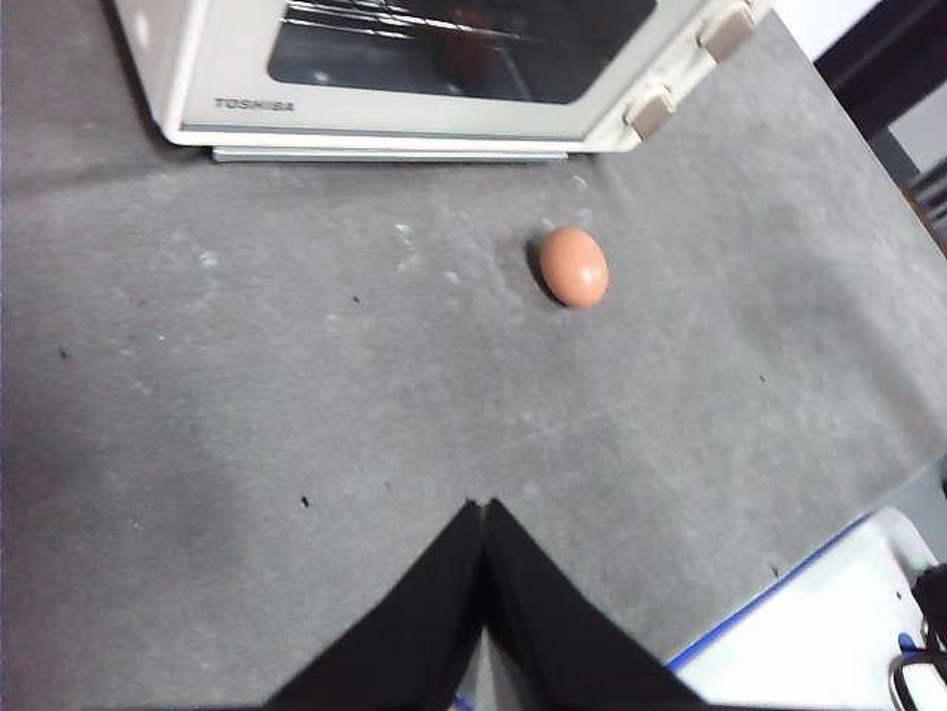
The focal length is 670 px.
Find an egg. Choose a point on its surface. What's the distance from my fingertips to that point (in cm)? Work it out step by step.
Where the fingertips would meet: at (490, 517), depth ≈ 12.3 cm
Egg: at (573, 265), depth ≈ 45.2 cm
Ahead = object depth − fingertip depth = 45.2 − 12.3 = 32.9 cm
Right of the fingertips ≈ 5.9 cm
Down from the fingertips ≈ -9.0 cm
Total distance = √(ahead² + right² + down²) = √(32.9² + 5.9² + (-9.0)²) = 34.6 cm
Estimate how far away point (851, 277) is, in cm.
71.6
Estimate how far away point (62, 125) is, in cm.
34.4
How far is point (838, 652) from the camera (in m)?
0.449
